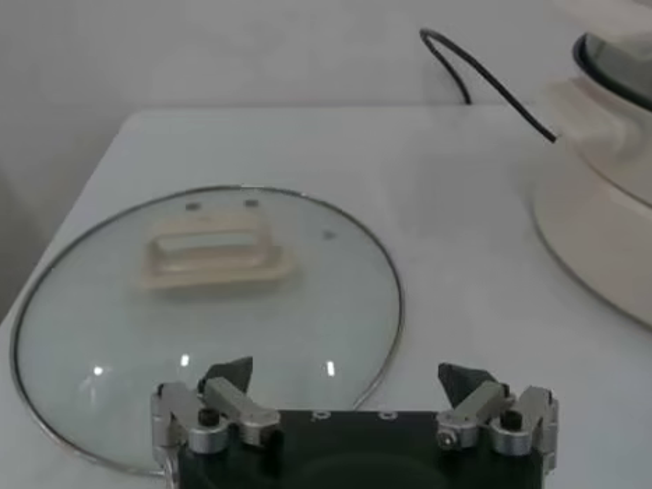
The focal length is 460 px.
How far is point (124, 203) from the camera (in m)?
0.444
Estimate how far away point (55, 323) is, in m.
0.325
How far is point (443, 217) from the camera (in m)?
0.437
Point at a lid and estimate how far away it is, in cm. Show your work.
Pixel: (233, 271)
Endpoints: (15, 383), (389, 258)
Apparent size = √((389 − 15)² + (383 − 258)²) = 394 px
Physical size ≈ 27.9 cm
Distance = focal length × physical size ÷ apparent size = 460 × 27.9 ÷ 394 = 32.6 cm
